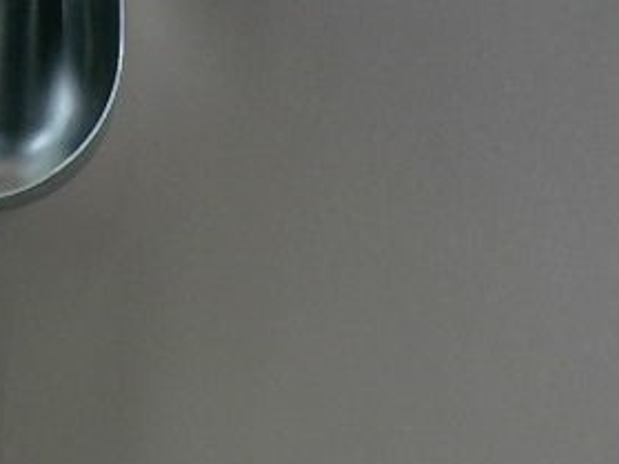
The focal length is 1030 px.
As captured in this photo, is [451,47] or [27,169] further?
[451,47]

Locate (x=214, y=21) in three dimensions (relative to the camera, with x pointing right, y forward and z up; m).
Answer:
(-0.033, 0.373, 0.074)

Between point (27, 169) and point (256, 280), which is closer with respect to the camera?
point (27, 169)

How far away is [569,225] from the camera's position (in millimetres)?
370

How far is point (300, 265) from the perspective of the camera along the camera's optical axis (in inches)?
14.63

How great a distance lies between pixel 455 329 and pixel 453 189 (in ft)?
0.166

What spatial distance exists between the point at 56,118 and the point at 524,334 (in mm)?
180

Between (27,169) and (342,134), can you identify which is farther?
(342,134)

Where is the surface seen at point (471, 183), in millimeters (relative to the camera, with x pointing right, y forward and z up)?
(58, 371, 18)

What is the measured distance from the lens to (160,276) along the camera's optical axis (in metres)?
0.372

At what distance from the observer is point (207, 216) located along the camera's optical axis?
14.65 inches

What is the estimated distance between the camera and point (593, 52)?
1.216 ft

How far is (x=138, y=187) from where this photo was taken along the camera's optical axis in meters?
0.373

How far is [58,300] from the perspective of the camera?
0.373 metres

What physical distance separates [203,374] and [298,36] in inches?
4.93

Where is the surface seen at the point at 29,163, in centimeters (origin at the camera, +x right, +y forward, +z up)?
(-9.2, 34.8, 2.2)

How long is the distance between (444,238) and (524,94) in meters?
0.059

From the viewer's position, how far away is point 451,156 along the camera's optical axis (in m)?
0.371

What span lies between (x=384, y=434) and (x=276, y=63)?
0.456ft

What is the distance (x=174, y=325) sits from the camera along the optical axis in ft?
1.220

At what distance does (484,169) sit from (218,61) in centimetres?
10.2
